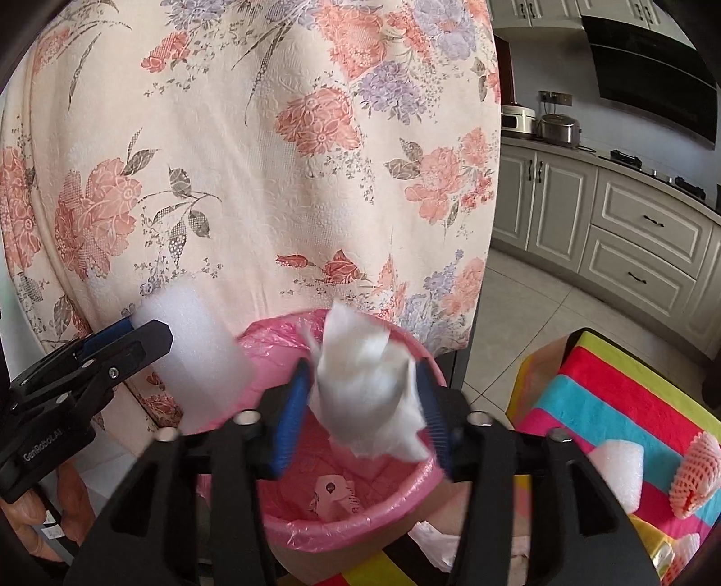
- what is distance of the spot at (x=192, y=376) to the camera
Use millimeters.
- 137 millimeters
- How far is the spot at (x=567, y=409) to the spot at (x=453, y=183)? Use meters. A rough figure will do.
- 0.34 meters
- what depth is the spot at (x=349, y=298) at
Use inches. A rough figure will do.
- 13 inches
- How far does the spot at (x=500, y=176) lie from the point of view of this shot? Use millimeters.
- 1454 millimeters
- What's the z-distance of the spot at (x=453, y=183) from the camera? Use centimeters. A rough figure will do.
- 37 centimeters
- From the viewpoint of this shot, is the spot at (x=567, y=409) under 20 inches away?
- yes
